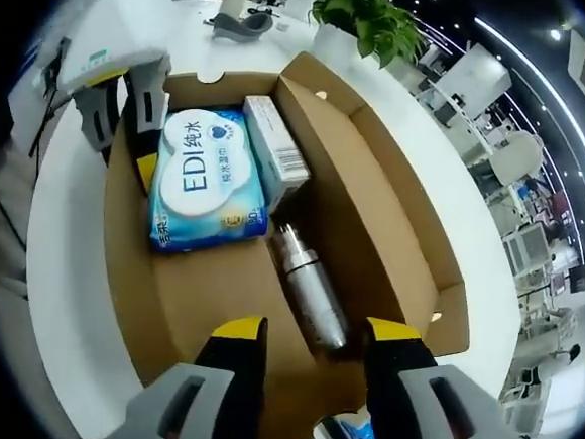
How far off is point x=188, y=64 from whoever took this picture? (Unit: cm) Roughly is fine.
Depth: 29 cm.
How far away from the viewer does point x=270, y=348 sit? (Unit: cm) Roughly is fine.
The camera is 16 cm from point x=270, y=348.
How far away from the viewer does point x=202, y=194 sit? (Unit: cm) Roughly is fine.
14 cm or so.
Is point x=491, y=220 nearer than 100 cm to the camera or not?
Yes
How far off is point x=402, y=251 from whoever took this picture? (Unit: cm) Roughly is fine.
The camera is 17 cm from point x=402, y=251.
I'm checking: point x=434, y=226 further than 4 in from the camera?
Yes
